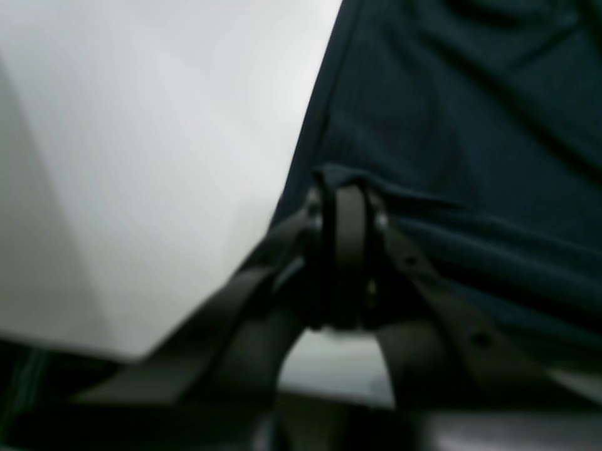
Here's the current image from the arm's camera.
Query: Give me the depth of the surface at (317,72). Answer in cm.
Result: 25.2 centimeters
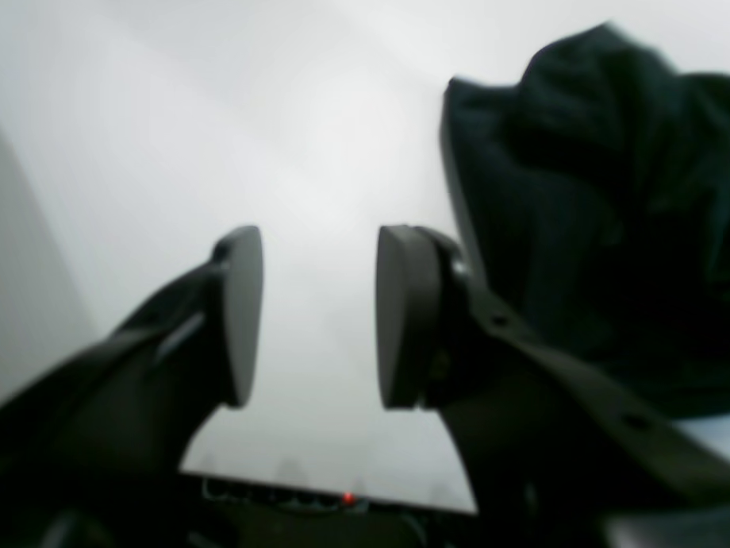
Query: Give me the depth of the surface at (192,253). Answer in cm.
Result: 20.3 centimeters
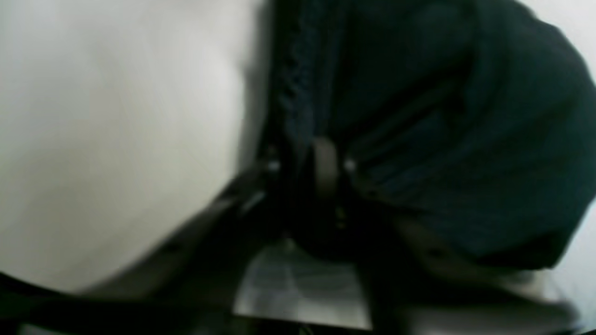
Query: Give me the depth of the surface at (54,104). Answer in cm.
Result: 10.0 centimeters
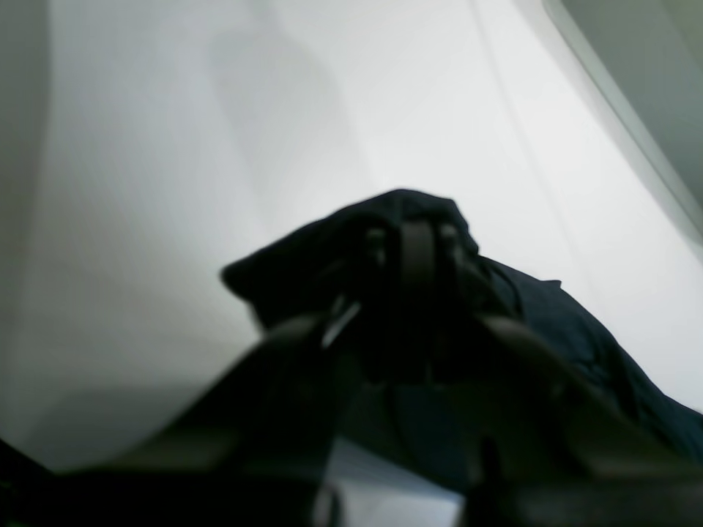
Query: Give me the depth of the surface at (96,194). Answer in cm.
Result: 23.9 centimeters
